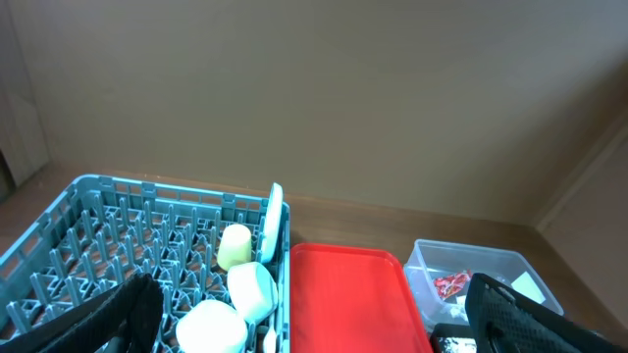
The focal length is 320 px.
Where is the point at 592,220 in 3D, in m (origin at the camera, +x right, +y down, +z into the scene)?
(0.837, 0.128, 0.950)

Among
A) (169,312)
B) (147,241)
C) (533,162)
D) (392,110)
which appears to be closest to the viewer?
(169,312)

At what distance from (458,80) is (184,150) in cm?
75.1

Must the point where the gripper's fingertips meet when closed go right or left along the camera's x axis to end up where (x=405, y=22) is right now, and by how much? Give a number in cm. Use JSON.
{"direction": "right", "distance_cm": 20.8}

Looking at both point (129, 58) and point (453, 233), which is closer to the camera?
point (129, 58)

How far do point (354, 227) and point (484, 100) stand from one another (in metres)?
0.491

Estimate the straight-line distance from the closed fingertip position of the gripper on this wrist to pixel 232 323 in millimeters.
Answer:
491

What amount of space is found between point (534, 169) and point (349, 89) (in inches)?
25.48

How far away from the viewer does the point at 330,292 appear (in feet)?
2.377

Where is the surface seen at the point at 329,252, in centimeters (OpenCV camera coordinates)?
(3.8, 19.3, 82.1)

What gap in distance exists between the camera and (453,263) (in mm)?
830

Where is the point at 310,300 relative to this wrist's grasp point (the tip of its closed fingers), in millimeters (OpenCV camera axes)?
(-8, 236, 602)

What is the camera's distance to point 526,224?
1118mm

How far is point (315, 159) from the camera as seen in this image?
92.0 centimetres

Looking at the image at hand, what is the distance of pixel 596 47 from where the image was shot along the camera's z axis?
0.774 metres

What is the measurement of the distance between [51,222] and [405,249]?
83.3cm

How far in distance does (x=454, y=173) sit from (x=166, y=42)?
85.9cm

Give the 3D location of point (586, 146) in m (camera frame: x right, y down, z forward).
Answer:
(0.810, -0.093, 0.938)

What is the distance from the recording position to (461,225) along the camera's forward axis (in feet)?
3.435

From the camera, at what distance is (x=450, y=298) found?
77.2 centimetres

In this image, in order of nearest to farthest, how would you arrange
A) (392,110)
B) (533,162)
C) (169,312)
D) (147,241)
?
(169,312) → (147,241) → (392,110) → (533,162)

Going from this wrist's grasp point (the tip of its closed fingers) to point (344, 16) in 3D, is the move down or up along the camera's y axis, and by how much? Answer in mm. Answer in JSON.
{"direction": "up", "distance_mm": 394}

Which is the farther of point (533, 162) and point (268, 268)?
point (533, 162)

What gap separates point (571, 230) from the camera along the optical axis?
1.011 m

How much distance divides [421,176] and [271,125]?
481mm

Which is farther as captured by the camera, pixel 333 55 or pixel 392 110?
pixel 392 110

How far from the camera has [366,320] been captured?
68.9cm
